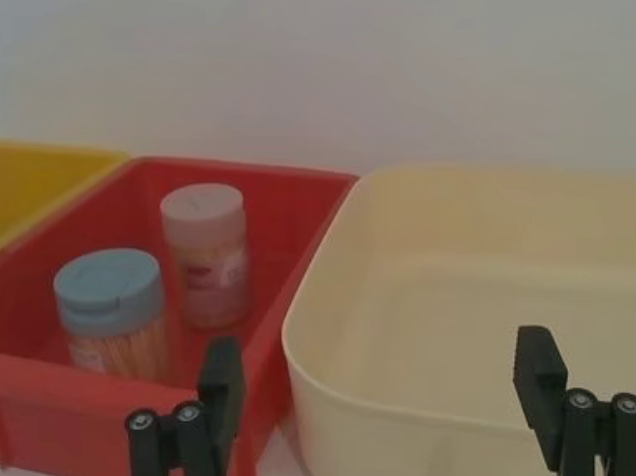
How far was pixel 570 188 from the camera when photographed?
446 millimetres

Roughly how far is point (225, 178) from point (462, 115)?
0.610 feet

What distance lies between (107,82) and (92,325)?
12.50 inches

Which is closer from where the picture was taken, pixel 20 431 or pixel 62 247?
pixel 20 431

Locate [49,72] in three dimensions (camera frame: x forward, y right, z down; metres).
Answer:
(0.580, -0.236, -0.146)

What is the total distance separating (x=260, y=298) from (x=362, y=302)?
69mm

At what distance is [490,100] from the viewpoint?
487 mm

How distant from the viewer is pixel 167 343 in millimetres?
350

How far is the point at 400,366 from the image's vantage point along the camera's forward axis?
15.46 inches

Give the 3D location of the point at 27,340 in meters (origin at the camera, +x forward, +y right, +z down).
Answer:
(0.399, -0.171, 0.060)

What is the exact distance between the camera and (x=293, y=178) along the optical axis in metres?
0.468

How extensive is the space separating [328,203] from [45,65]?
298mm

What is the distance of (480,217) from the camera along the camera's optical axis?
46.7cm

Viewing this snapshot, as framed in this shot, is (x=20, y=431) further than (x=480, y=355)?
No

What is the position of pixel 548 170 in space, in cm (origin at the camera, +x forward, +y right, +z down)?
(44.6, 16.0, -4.7)

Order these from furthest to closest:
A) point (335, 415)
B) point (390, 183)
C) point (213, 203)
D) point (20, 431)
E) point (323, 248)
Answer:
1. point (390, 183)
2. point (213, 203)
3. point (323, 248)
4. point (20, 431)
5. point (335, 415)

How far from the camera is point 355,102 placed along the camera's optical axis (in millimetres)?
516

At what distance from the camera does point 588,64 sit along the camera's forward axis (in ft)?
1.497

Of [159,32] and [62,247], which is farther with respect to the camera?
[159,32]

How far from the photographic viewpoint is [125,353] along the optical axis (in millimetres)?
326

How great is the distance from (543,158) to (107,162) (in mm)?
335

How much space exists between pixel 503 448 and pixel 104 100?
18.40 inches

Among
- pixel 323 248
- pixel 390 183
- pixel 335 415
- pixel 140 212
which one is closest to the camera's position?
pixel 335 415
